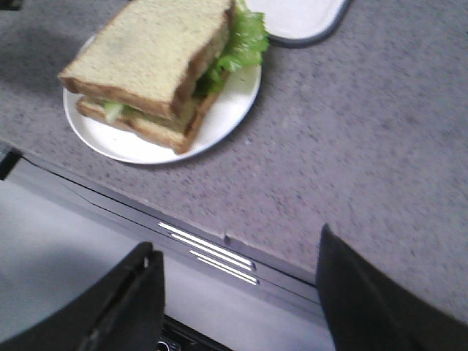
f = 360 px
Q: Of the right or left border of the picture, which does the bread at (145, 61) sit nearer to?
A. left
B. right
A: A. left
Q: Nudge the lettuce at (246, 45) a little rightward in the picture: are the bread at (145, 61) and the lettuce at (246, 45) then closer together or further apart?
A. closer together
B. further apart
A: B. further apart
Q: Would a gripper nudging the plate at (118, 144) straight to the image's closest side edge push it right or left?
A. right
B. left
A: B. left
